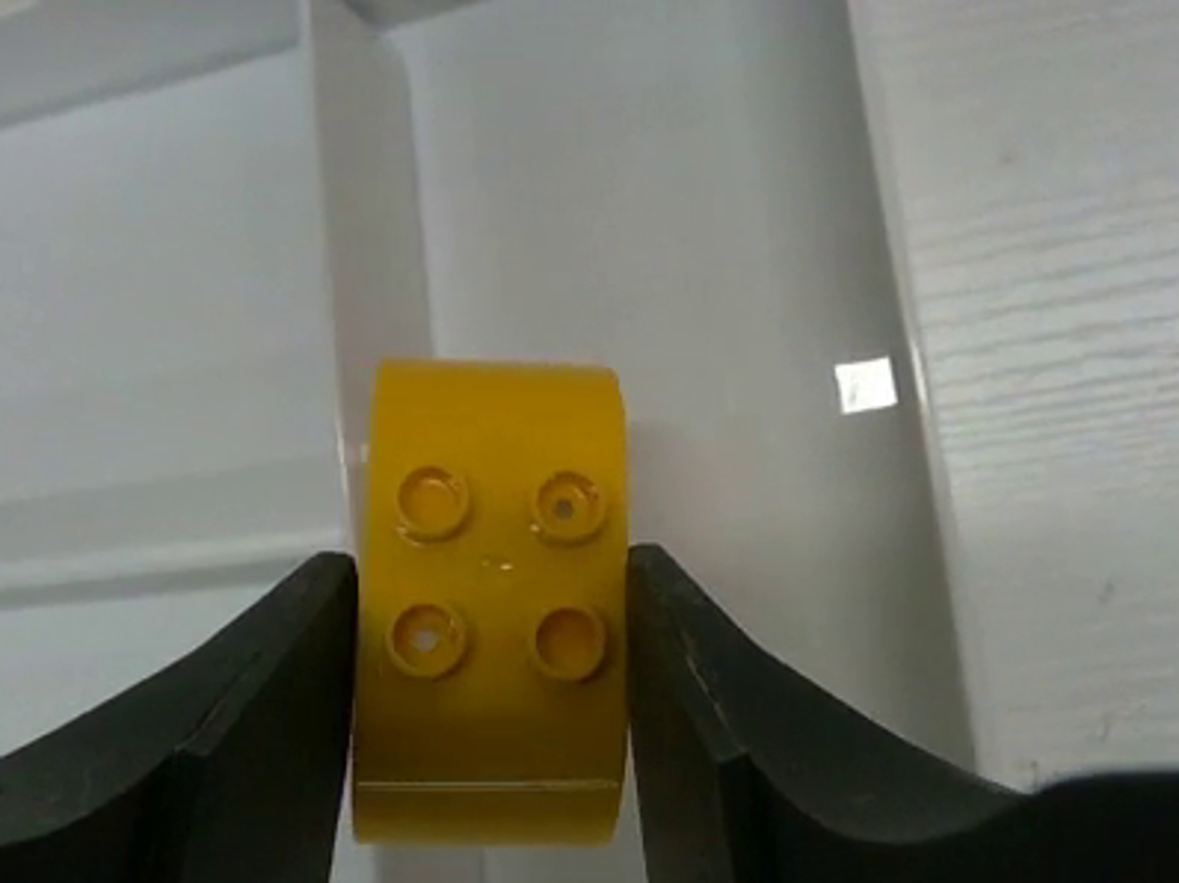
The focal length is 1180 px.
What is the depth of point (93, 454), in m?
0.238
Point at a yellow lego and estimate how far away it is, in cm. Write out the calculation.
Pixel: (490, 638)
Edges: (490, 841), (497, 361)
Size in pixels = √((497 − 490)² + (841 − 361)²) = 480 px
True size ≈ 5.8 cm
Distance from the camera = focal length × true size ÷ size in pixels = 1180 × 5.8 ÷ 480 = 14.3 cm
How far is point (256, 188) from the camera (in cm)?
22.9
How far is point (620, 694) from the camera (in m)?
0.138
